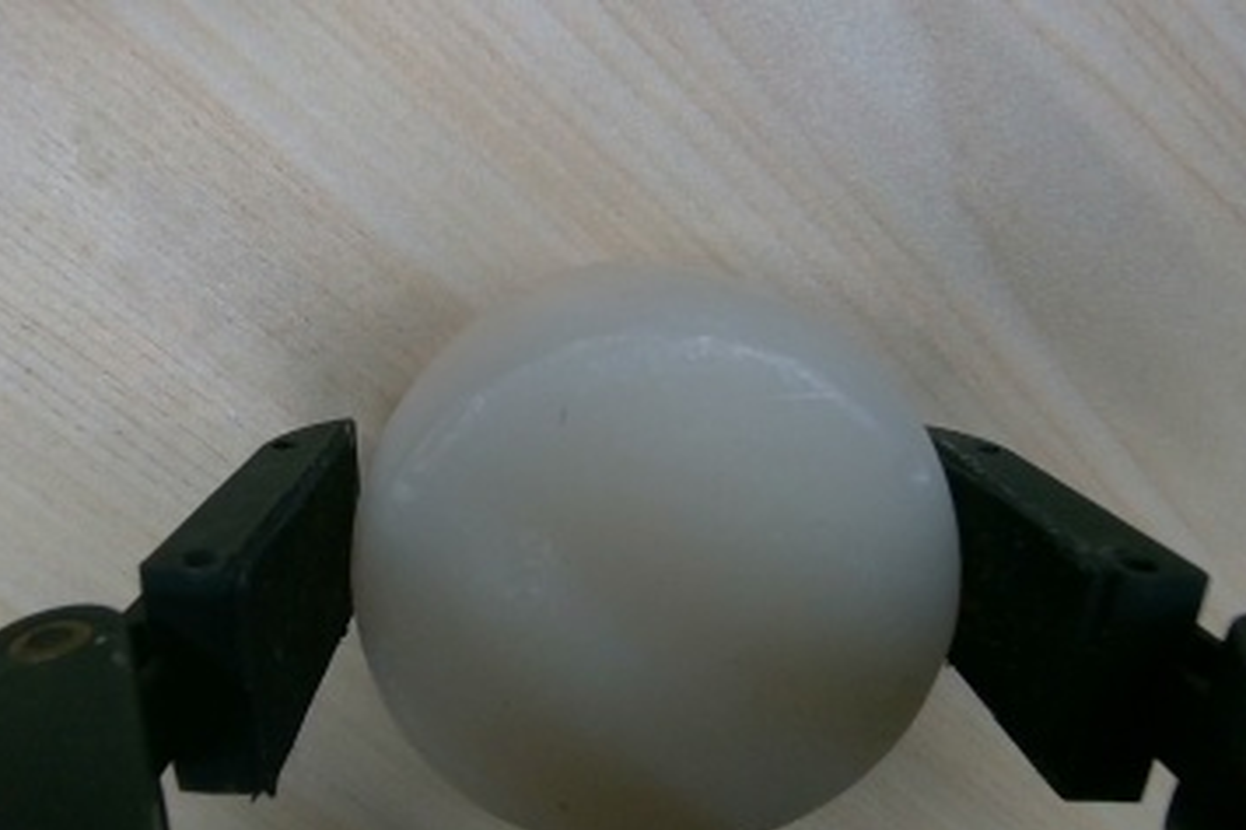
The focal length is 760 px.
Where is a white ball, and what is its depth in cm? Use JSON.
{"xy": [656, 551], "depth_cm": 7.4}
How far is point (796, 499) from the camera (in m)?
0.073
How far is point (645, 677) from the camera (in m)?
0.077
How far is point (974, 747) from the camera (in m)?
0.132
